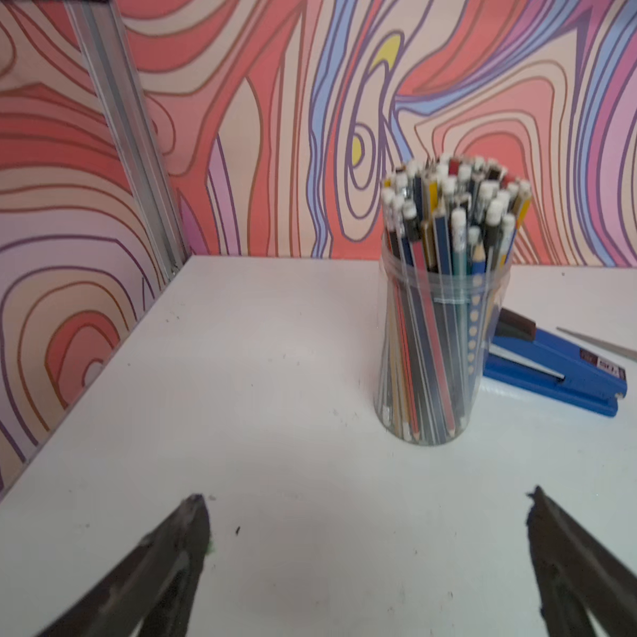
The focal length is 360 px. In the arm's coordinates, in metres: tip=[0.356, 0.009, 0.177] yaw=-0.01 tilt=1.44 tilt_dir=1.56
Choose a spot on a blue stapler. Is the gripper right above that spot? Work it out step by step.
Blue stapler: pixel (533, 361)
Going straight down, the gripper lands: below the image
Error right in the image ≈ 0.161 m
Error up in the image ≈ 0.198 m
Image right, in the arm's axes = (cos(yaw), sin(yaw)) = (cos(-0.01), sin(-0.01)) = (1.000, -0.010)
Image up, in the arm's axes = (-sin(yaw), cos(yaw)) = (0.010, 1.000)
Move = error right × image right + error up × image up = 0.161 × (1.000, -0.010) + 0.198 × (0.010, 1.000) = (0.163, 0.196) m
New position = tip + move = (0.356, 0.009) + (0.163, 0.196) = (0.519, 0.205) m
Length of the move = √(0.163² + 0.196²) = 0.255 m
Lined up (within 0.02 m)? 0.255 ≥ 0.02, so no
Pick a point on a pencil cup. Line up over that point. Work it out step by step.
Pencil cup: pixel (441, 317)
Going straight down, the gripper lands: below the image
Error right in the image ≈ 0.049 m
Error up in the image ≈ 0.126 m
Image right, in the arm's axes = (cos(yaw), sin(yaw)) = (cos(-0.01), sin(-0.01)) = (1.000, -0.010)
Image up, in the arm's axes = (-sin(yaw), cos(yaw)) = (0.010, 1.000)
Move = error right × image right + error up × image up = 0.049 × (1.000, -0.010) + 0.126 × (0.010, 1.000) = (0.050, 0.126) m
New position = tip + move = (0.356, 0.009) + (0.050, 0.126) = (0.406, 0.135) m
Length of the move = √(0.050² + 0.126²) = 0.136 m
Already lined up (within 0.02 m)? 0.136 ≥ 0.02, so no
